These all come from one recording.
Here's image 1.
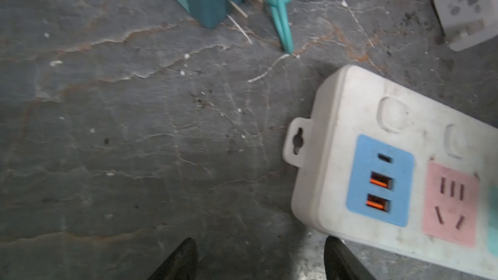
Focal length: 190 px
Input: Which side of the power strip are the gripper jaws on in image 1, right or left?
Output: Left.
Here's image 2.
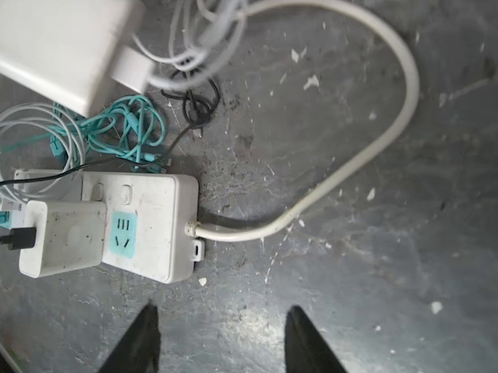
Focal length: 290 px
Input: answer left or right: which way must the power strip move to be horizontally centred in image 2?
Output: Right.
